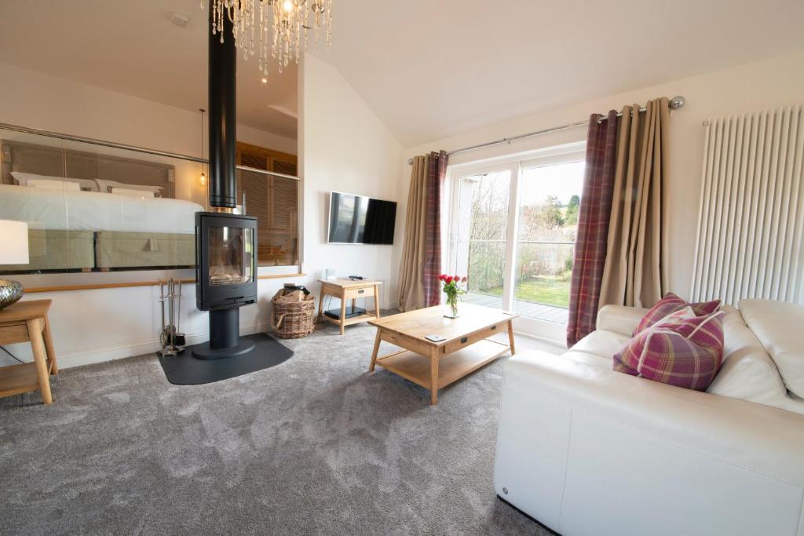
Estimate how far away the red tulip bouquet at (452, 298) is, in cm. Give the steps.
Endpoints: (453, 275), (451, 318)
Real span ≈ 37.5 cm
Apparent span = √((453 - 451)² + (318 - 275)²) = 43 px
Focal length ≈ 300 px
Distance from the camera = focal length · real span / apparent span = 300 · 37.5 / 43 = 261.6 cm
